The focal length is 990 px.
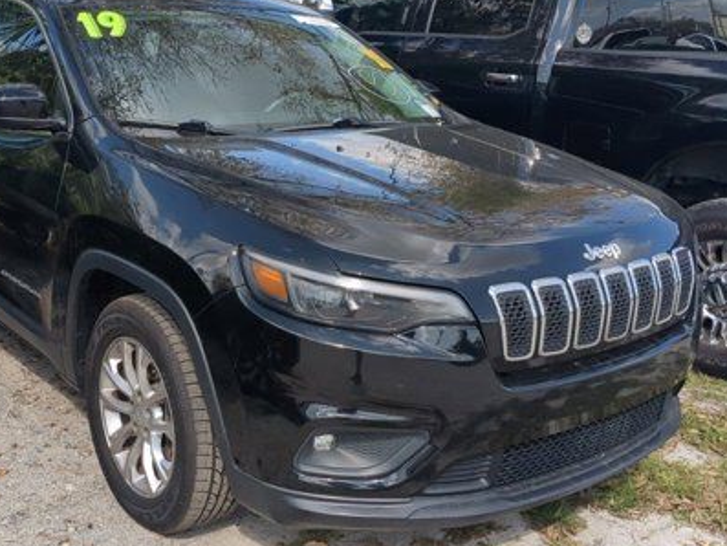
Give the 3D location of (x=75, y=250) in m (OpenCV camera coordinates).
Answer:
(-0.99, -0.08, 3.33)

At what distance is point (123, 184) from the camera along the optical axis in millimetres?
3117

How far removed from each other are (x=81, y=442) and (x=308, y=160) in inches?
60.0

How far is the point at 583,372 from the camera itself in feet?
9.51

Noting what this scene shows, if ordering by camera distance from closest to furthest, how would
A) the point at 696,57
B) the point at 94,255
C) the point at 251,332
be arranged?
the point at 251,332, the point at 94,255, the point at 696,57

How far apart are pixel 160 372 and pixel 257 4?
81.6 inches

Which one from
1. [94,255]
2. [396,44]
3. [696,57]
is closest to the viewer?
[94,255]

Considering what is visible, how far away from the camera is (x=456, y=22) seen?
576 centimetres

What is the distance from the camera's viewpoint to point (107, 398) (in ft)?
10.7

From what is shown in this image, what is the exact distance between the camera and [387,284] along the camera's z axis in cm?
265

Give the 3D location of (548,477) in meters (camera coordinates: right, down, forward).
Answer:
(0.54, 0.60, 2.95)

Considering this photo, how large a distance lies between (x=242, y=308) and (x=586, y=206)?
1.21 meters

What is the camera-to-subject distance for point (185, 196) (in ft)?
9.62

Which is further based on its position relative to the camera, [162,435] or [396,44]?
[396,44]

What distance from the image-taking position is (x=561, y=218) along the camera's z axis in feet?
9.99

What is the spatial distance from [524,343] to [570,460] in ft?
1.64

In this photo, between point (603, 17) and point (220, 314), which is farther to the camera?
point (603, 17)

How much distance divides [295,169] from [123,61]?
94 centimetres

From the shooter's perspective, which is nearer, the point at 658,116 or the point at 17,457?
the point at 17,457

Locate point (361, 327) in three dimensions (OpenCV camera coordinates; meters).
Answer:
(-0.01, 0.14, 2.62)

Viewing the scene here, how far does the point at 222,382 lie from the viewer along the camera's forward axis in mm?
2747

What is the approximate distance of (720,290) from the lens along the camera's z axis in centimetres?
471

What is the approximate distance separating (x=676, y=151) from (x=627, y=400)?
2076mm
